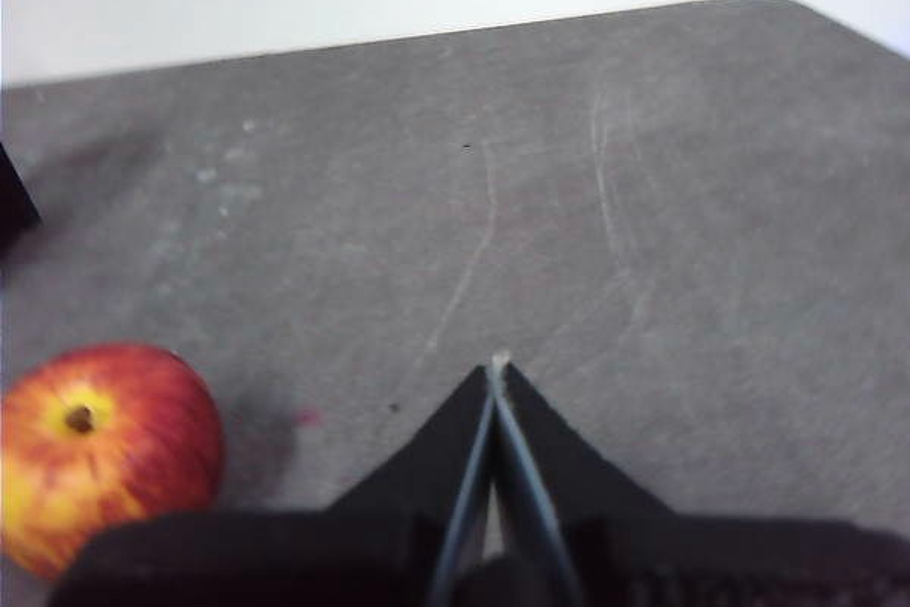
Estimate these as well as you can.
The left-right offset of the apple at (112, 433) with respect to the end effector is 12 centimetres to the left.
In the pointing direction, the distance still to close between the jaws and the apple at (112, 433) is 6 centimetres.
